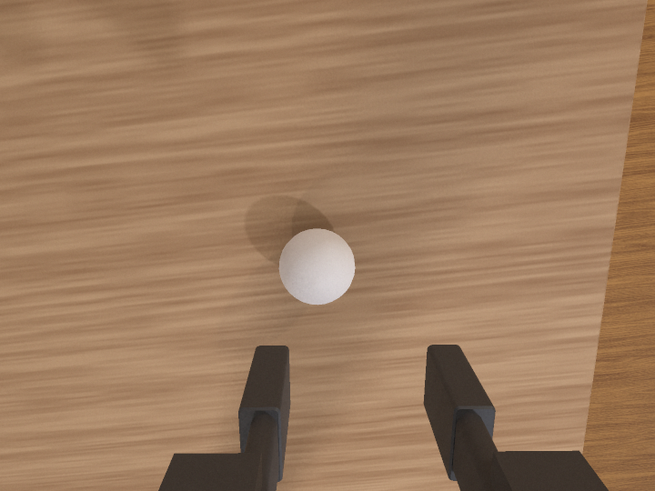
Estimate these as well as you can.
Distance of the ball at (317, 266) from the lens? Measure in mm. 233 mm
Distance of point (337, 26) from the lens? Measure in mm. 224 mm
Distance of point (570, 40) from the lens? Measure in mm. 227 mm
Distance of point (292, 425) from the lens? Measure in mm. 326 mm
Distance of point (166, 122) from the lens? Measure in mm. 241 mm
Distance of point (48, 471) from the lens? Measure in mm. 343 mm
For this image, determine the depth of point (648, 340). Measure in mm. 1276 mm
